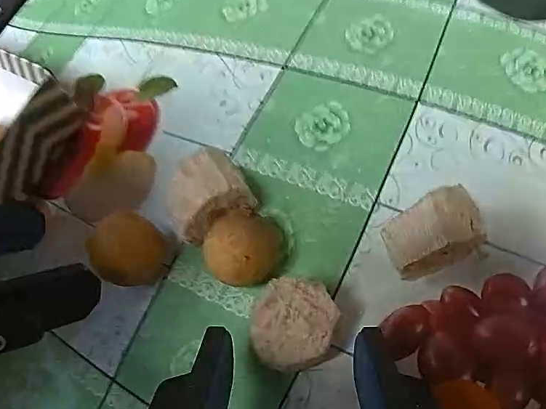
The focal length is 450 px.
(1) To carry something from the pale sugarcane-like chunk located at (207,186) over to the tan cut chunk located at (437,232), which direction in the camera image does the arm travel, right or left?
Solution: Right.
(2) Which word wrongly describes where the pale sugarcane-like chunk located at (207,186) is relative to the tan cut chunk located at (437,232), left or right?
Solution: Right.
